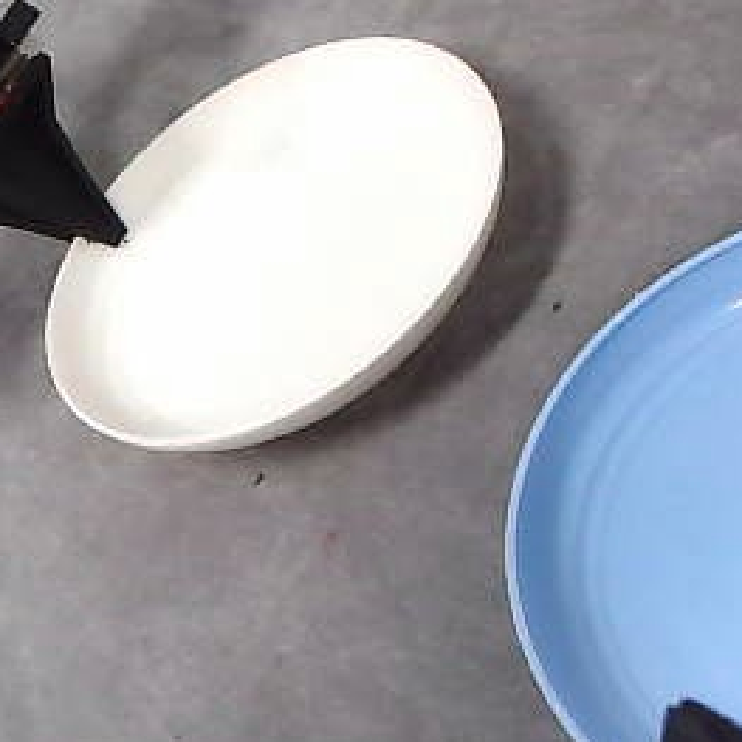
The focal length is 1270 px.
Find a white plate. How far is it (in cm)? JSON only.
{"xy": [311, 215], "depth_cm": 50.6}
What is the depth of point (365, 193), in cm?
49.3
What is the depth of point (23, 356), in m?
0.581
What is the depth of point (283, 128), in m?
0.528
